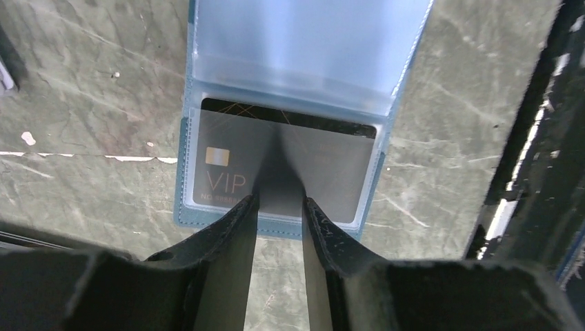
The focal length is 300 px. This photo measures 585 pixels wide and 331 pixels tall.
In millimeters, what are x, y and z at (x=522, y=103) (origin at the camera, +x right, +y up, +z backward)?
(122, 34, -156)

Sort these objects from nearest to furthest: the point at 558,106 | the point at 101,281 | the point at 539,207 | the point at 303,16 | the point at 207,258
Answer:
the point at 101,281
the point at 207,258
the point at 303,16
the point at 558,106
the point at 539,207

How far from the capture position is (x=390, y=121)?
0.496ft

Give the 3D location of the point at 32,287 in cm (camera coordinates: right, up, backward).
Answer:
(-2.8, -1.3, -3.1)

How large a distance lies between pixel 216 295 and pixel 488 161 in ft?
0.551

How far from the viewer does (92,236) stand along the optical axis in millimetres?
177

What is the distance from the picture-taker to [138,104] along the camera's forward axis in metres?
0.147

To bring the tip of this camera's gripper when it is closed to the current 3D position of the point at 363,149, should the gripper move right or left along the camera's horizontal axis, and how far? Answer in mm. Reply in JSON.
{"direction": "right", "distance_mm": 43}

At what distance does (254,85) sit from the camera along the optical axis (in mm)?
137

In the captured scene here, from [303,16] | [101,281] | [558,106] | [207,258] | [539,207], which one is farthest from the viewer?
[539,207]

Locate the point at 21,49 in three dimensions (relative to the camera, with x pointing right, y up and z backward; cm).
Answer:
(-12.3, 5.4, -13.4)

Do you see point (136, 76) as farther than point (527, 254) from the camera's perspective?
No

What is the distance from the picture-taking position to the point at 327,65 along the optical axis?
0.444 ft

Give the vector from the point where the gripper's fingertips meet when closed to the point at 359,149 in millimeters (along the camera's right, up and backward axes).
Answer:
(41, 27, -3)

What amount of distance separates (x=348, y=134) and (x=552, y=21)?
10.9 cm

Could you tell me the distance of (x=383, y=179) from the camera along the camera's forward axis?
17.1 cm

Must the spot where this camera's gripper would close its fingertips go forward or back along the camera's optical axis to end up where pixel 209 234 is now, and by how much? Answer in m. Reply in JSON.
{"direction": "back", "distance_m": 0.057}

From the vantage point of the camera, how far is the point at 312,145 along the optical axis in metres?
0.149

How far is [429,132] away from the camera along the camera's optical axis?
0.526 ft

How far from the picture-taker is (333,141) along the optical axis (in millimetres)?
149

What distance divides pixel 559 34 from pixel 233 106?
0.526ft

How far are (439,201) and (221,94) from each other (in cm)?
13.9

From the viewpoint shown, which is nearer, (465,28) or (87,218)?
(465,28)

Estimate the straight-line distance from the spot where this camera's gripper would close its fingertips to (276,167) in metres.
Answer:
0.017

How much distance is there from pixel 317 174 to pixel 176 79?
0.084 m

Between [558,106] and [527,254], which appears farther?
[527,254]
